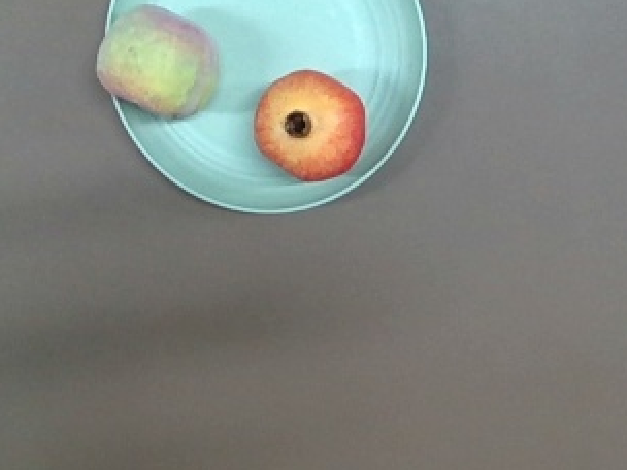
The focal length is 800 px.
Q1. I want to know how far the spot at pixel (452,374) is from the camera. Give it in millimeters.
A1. 623 mm.

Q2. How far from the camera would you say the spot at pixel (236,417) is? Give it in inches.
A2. It's about 25.1 in away.

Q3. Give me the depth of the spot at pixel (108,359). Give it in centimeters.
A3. It's roughly 63.2 cm from the lens.

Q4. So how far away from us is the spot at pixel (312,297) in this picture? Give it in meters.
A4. About 0.614 m.

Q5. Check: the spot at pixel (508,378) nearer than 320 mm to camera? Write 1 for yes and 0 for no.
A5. 0

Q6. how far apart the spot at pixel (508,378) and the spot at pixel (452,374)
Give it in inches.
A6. Roughly 1.7 in.

